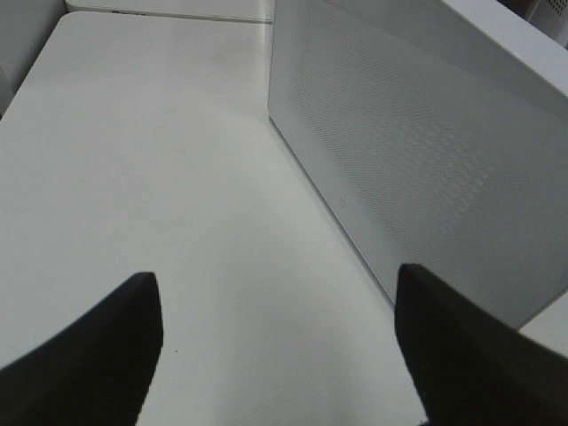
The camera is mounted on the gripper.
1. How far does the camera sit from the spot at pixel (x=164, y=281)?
About 40.4 cm.
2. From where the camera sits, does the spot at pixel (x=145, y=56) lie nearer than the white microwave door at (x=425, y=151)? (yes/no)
No.
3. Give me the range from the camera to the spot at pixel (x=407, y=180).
About 31.8 cm.
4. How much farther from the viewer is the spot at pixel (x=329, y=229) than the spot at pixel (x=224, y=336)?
About 8.1 cm.
